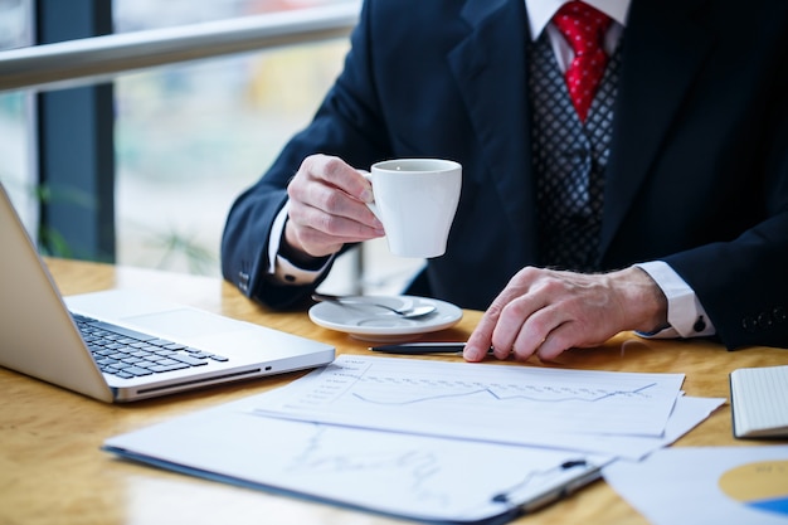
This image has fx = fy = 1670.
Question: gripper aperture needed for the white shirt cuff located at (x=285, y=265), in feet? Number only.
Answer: 0.2

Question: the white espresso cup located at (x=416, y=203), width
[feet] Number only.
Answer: 0.3

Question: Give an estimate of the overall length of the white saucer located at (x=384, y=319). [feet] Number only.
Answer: 0.4

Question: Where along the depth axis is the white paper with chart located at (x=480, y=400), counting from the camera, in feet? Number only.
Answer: 4.1

